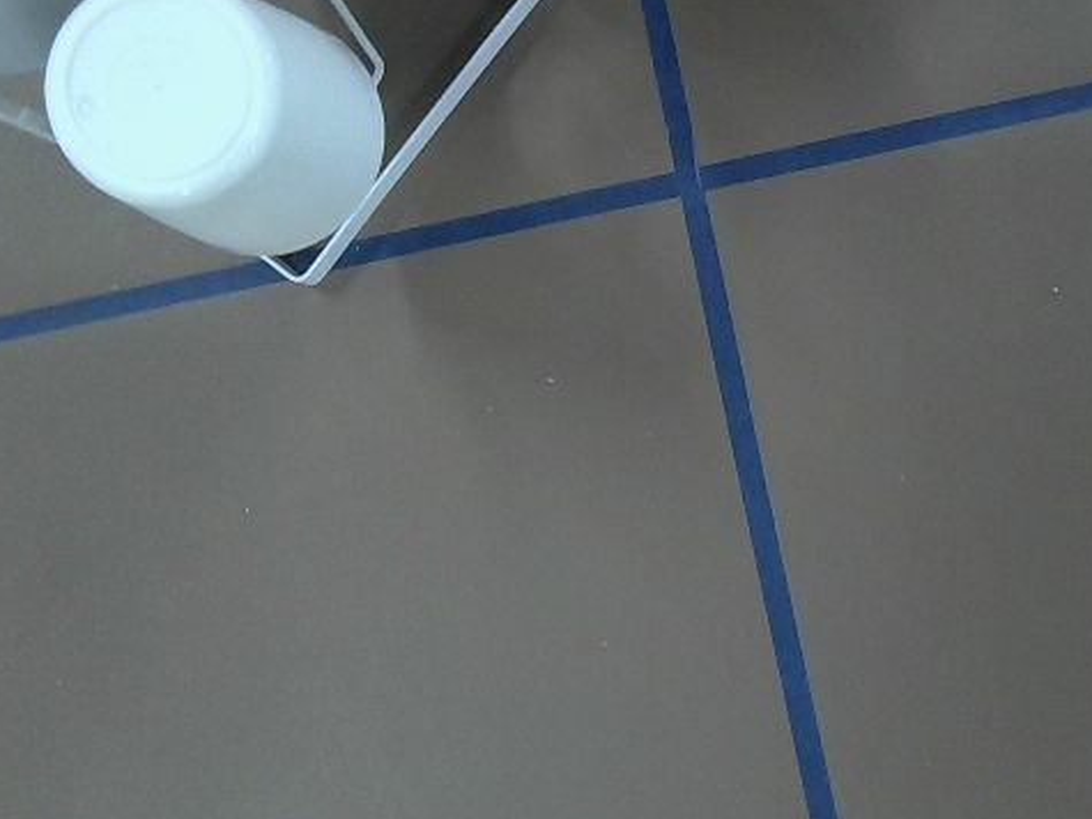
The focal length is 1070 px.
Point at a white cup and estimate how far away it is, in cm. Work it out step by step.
Position in the image: (217, 113)
Endpoints: (59, 34), (367, 189)
Apparent span = √((367 − 59)² + (189 − 34)²) = 345 px
Physical span ≈ 9.0 cm
Distance = focal length × physical span ÷ apparent span = 1070 × 9.0 ÷ 345 = 27.9 cm
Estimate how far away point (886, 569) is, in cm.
39.7
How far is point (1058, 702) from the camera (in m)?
0.390
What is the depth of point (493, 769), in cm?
39.9
